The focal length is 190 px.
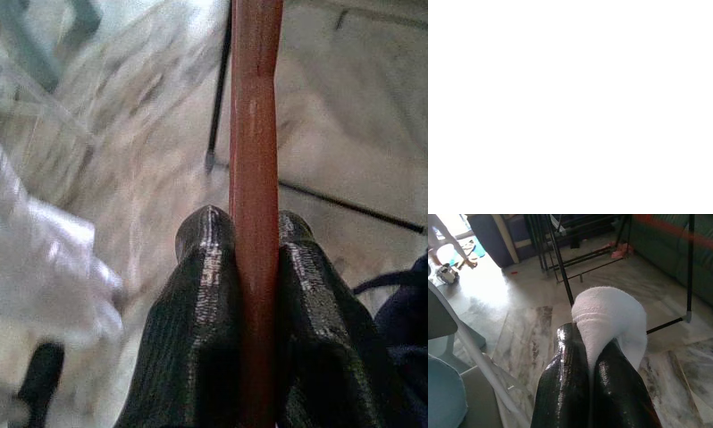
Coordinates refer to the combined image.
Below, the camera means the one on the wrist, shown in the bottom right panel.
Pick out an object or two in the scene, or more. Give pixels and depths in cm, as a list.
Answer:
- white cloth (609, 323): 7.2 cm

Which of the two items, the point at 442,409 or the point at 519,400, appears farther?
the point at 519,400

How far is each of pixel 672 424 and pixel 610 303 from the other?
799mm

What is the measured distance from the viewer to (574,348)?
6.4 centimetres

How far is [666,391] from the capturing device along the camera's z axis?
0.77m

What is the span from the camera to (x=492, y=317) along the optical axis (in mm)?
1210

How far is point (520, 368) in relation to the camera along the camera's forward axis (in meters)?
0.94

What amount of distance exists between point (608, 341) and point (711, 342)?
3.394 ft

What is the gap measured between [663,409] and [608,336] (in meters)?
0.81

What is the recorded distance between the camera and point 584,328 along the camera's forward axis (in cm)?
7.1

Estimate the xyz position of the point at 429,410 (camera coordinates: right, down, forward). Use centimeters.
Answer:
(-24.9, 15.8, 33.6)

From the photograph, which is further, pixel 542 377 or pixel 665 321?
pixel 665 321

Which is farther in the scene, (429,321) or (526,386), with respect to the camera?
(526,386)

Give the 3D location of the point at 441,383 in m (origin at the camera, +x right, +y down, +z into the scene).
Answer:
(-0.238, 0.116, 0.350)

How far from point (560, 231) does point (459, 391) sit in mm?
570

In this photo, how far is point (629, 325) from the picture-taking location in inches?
3.53

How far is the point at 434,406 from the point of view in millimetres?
341

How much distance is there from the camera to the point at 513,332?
3.602 ft
